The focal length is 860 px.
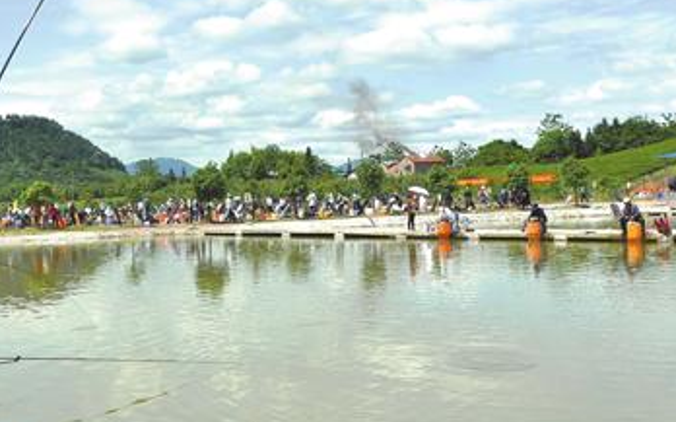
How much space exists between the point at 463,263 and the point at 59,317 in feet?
35.7

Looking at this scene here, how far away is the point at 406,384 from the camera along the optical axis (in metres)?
9.47

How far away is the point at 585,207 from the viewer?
165ft

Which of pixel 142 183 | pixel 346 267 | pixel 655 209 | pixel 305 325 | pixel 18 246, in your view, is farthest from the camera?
pixel 142 183

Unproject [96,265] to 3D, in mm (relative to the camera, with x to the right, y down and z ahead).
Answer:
(-7269, 1642, 25354)

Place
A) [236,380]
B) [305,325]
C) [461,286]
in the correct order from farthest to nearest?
[461,286]
[305,325]
[236,380]

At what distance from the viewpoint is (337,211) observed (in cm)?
5058

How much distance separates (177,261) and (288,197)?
25.7 m

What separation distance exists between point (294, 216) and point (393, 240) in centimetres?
1936

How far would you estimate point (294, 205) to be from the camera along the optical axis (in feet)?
165

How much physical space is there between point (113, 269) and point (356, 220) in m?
21.6

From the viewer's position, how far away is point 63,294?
722 inches

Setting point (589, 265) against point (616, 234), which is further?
point (616, 234)

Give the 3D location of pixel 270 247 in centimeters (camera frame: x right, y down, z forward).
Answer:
(-235, 129, 2988)

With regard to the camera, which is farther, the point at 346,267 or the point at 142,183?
the point at 142,183

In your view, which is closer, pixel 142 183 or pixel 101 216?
pixel 101 216

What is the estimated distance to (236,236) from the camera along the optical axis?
36672 mm

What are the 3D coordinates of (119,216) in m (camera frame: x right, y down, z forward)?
(-11.78, 0.32, 45.53)

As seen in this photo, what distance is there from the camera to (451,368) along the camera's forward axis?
10.2 meters

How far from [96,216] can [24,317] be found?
3232cm

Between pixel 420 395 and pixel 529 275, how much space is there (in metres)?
10.7

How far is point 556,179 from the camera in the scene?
6366 centimetres

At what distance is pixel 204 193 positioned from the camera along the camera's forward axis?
47731 mm
